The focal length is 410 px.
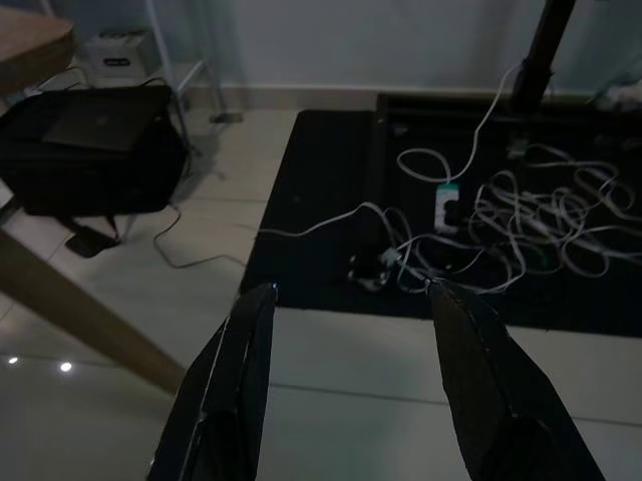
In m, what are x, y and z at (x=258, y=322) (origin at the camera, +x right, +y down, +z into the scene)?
(-0.013, 0.017, 0.087)

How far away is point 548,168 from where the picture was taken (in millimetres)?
1160

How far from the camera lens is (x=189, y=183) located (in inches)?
48.72

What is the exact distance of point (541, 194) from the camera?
3.573 ft

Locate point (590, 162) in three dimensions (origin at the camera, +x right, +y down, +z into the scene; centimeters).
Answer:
(77.7, -22.6, 116.4)

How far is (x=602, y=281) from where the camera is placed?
904mm

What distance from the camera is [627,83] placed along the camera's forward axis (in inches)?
44.73

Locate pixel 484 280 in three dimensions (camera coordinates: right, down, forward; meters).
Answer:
(0.370, 0.089, 0.920)

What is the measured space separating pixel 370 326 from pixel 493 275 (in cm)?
31.0

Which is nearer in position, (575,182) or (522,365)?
(522,365)

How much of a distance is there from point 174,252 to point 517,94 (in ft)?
3.39

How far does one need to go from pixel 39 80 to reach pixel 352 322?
2.394ft

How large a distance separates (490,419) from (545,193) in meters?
1.18

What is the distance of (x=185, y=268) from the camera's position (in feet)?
3.29

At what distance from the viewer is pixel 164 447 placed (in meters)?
0.06

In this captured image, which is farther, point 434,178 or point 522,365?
point 434,178

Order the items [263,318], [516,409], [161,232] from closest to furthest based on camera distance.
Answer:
1. [516,409]
2. [263,318]
3. [161,232]

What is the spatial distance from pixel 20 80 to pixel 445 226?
923 mm

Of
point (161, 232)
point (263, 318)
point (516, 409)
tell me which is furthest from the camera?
point (161, 232)

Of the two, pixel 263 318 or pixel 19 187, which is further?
pixel 19 187

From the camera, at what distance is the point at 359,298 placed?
914mm

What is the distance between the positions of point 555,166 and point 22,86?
125.7cm

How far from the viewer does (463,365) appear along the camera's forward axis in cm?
8.6
